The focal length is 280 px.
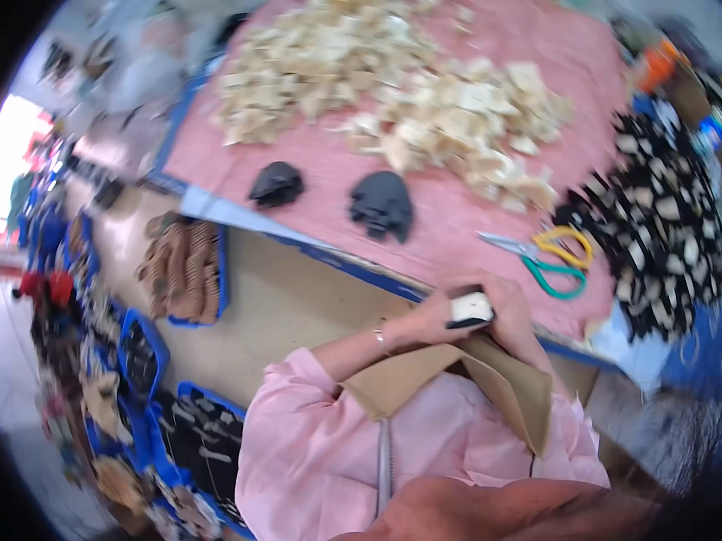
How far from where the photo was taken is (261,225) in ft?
1.566

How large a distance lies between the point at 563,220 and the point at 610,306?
165 mm

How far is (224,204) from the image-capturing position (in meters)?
0.492

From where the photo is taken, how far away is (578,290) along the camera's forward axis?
0.328 m

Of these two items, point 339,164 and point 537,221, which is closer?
point 537,221

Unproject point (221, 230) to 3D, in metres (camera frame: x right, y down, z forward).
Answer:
(-0.619, -0.172, 1.106)

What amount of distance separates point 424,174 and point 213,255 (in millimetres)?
1001

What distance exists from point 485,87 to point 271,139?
393 millimetres

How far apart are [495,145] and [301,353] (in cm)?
41.4

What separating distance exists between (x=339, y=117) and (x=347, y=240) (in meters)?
0.235

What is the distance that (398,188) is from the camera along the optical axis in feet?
1.239

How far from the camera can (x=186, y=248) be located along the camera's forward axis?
983 mm

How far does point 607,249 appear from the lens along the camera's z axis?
0.311 metres

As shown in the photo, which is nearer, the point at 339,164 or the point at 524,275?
the point at 524,275

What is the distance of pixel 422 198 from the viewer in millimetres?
406

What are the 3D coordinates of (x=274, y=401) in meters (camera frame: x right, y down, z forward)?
(-0.103, 0.149, 0.284)

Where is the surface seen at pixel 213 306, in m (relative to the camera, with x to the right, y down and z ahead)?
(-0.644, 0.152, 1.077)

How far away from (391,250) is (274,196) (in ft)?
0.706

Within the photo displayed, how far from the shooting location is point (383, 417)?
21.3 cm

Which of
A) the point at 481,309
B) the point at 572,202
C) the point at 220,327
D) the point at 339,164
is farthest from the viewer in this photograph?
the point at 220,327

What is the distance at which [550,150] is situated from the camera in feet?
1.145

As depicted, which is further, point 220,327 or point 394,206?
point 220,327

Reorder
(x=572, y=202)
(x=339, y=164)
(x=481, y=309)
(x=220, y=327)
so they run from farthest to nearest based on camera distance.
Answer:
(x=220, y=327), (x=339, y=164), (x=572, y=202), (x=481, y=309)
